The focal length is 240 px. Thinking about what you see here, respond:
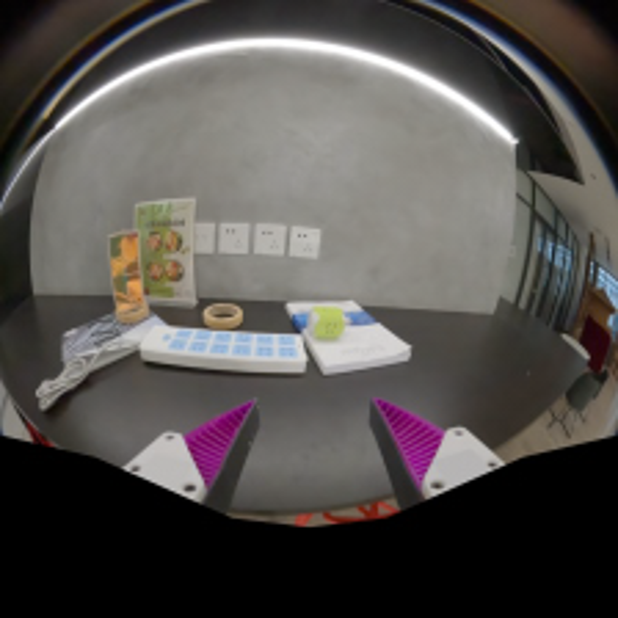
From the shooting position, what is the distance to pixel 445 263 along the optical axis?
0.784 metres

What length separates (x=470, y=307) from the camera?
881mm

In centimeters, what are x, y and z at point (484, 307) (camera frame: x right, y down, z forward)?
(80.5, -0.3, 89.7)

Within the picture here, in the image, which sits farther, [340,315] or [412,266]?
[412,266]

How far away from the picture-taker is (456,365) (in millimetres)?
496

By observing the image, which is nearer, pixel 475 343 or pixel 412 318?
pixel 475 343

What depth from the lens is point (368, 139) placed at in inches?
22.97

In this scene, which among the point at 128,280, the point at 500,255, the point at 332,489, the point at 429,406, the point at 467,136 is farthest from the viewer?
the point at 500,255

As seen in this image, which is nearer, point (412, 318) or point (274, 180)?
point (274, 180)

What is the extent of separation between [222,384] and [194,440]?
0.305 m

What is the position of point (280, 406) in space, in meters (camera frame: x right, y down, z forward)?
(-0.045, 0.153, 0.351)

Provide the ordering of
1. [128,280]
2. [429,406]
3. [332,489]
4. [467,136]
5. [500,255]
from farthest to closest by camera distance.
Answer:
[500,255] > [467,136] > [128,280] > [429,406] > [332,489]

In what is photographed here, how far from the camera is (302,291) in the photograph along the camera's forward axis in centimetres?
74.2

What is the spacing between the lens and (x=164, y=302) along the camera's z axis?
2.059ft

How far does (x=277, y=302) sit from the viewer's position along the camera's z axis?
0.741 m

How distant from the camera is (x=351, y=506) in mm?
205

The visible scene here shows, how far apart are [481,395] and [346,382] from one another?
0.303m

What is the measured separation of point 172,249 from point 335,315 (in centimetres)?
47.4

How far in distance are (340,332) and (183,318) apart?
1.305 ft

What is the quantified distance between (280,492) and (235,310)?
1.523 feet

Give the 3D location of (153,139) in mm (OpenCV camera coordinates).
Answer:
(-481, -520, 469)

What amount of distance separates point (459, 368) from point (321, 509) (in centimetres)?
45.5

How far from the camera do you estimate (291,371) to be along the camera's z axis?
0.426m
